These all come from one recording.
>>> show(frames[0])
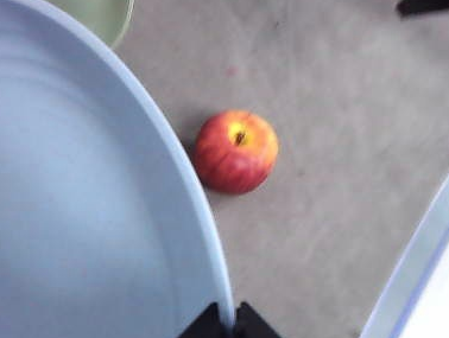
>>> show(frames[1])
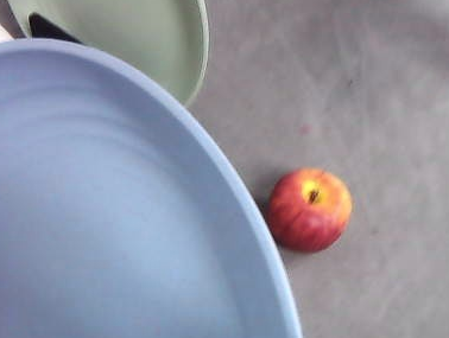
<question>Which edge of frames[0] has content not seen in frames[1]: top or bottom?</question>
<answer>bottom</answer>
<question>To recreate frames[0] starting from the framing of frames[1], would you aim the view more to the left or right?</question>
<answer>right</answer>
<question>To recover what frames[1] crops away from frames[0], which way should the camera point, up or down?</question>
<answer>down</answer>
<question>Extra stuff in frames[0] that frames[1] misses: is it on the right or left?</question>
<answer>right</answer>
